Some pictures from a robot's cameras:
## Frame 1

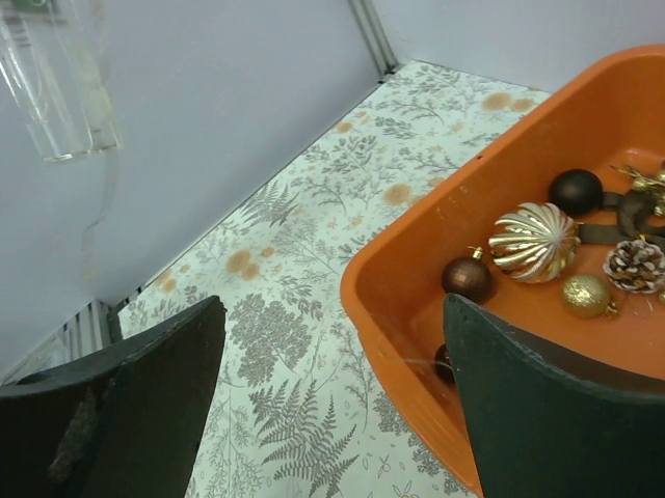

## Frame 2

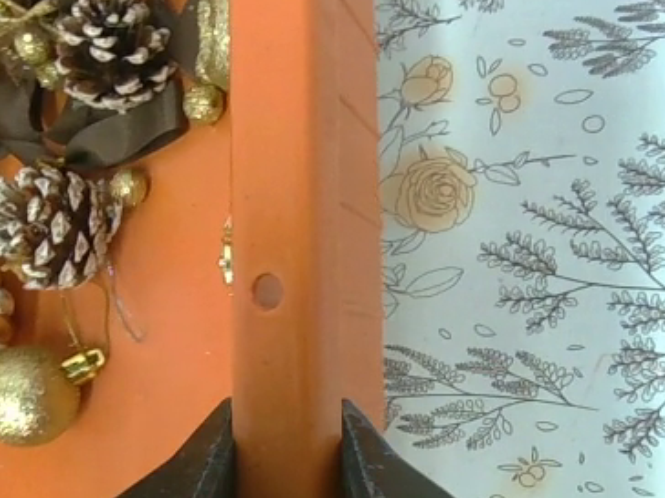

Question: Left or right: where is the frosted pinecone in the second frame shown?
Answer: Left.

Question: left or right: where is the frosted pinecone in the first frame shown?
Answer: Right.

